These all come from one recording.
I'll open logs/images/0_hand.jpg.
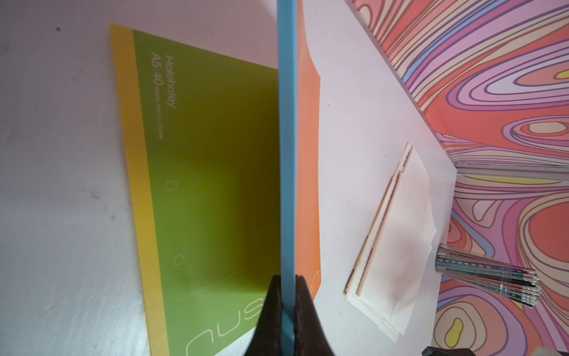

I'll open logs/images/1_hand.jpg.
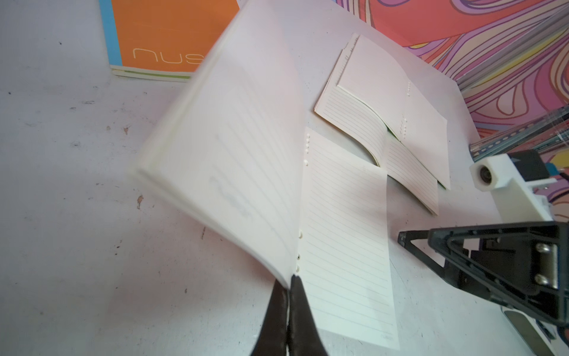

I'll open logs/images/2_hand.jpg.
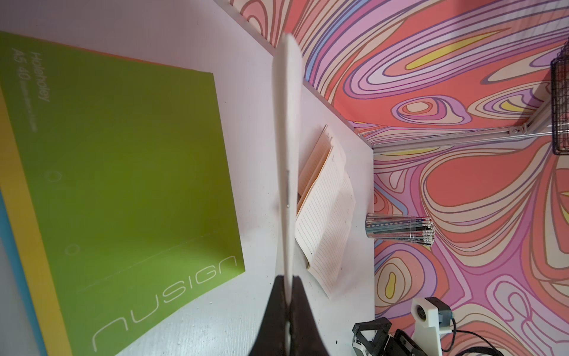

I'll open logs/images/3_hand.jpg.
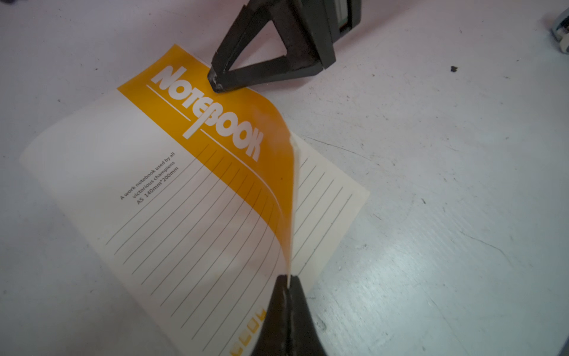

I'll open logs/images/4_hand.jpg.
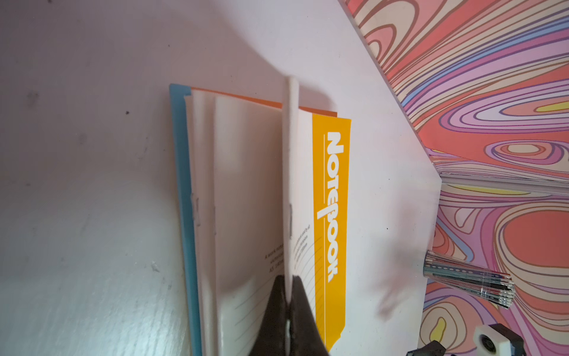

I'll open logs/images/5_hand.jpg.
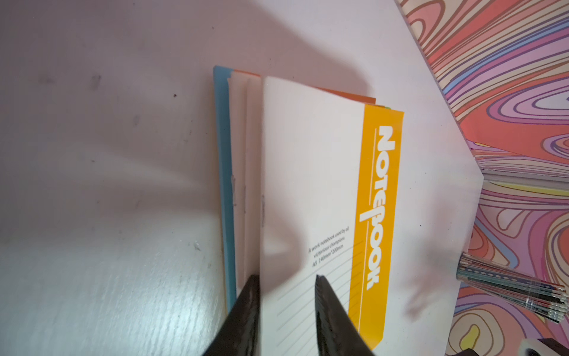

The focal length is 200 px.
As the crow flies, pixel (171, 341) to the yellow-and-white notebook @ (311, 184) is 11.5 cm.
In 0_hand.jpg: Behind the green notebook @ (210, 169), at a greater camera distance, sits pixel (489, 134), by 36.4 cm.
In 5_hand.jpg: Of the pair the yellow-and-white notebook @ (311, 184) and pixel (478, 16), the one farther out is pixel (478, 16).
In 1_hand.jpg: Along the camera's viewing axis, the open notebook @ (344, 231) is 24.6 cm out.
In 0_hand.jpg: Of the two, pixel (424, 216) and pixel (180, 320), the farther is pixel (424, 216).
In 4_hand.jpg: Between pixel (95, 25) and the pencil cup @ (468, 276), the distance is 83.0 cm.
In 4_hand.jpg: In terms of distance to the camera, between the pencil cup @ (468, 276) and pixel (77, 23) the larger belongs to the pencil cup @ (468, 276).
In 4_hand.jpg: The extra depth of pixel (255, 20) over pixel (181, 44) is 3.1 cm.
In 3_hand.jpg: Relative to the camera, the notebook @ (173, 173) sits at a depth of 14.1 cm.
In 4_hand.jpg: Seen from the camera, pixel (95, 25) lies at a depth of 8.6 cm.
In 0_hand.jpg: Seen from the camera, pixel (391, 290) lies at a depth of 37.1 cm.
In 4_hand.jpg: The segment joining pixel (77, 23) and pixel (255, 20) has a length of 9.7 cm.
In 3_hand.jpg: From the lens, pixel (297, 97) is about 16.5 cm away.
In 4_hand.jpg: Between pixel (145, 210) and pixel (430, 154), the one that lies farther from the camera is pixel (430, 154).
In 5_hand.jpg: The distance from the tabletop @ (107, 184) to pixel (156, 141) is 2.6 cm.
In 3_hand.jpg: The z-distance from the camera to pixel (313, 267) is 12.6 cm.
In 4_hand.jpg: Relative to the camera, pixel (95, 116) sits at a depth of 8.9 cm.
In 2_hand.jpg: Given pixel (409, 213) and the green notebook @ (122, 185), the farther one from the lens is pixel (409, 213).
